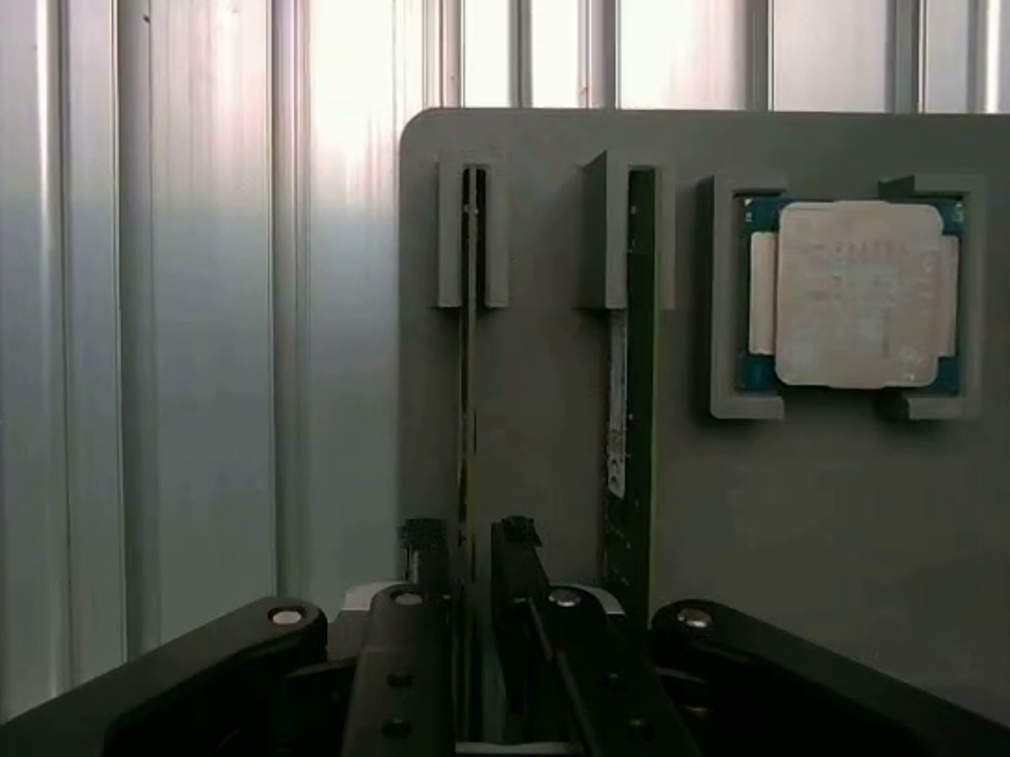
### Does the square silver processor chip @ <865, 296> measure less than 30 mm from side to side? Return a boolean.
False

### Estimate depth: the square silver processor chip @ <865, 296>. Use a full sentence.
Looking through the camera, the square silver processor chip @ <865, 296> is about 167 mm away.

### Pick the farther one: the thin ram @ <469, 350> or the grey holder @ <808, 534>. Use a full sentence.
Comparing the grey holder @ <808, 534> and the thin ram @ <469, 350>, the more distant object is the grey holder.

